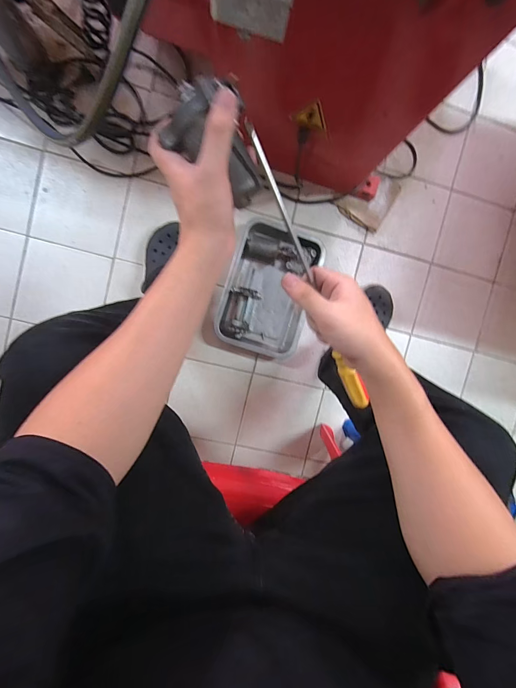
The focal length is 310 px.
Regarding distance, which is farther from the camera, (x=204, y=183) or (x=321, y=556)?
(x=321, y=556)

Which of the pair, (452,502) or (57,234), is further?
(57,234)

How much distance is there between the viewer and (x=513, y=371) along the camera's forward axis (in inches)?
37.23

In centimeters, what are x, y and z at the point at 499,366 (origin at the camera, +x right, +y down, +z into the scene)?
(72.4, 6.6, 93.7)

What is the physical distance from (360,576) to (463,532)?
10.6cm

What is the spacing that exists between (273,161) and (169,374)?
886 millimetres

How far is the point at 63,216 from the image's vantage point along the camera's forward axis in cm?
76.4

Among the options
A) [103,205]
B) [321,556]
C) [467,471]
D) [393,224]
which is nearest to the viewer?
[467,471]

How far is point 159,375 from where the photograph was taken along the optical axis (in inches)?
10.54

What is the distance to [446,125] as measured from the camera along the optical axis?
0.84 metres

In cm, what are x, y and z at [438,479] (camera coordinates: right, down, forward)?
(16.0, 12.0, 27.8)

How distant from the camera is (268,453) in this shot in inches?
33.89

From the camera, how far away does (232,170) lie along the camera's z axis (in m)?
0.27

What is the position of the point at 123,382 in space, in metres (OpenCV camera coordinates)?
(-0.106, 0.030, 0.248)

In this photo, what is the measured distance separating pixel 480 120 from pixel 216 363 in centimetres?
97.7

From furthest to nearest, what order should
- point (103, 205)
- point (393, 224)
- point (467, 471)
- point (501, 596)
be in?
point (393, 224)
point (103, 205)
point (467, 471)
point (501, 596)

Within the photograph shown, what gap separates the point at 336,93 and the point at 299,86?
96 mm

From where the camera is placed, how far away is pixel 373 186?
31.61 inches

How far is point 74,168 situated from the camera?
74.9 cm

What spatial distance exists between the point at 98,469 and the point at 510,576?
336 mm

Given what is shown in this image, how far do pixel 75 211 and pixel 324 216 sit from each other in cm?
62.0

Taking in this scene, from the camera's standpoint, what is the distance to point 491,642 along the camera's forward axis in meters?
0.21

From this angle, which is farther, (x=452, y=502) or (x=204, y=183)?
(x=452, y=502)
